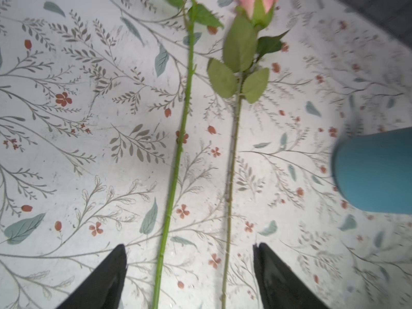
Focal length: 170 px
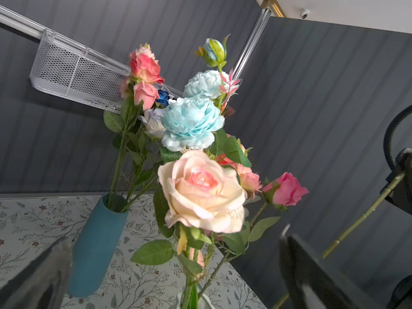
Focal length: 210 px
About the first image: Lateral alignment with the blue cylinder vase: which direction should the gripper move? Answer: Right.
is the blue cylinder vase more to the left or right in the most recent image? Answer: Left.
